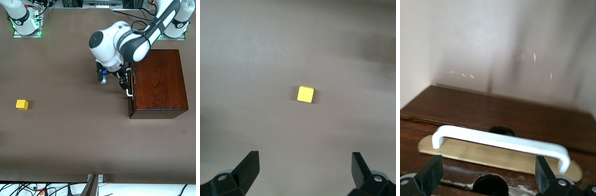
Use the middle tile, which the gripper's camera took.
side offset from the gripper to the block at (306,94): left 0.9 inches
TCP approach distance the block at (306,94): 15.6 inches
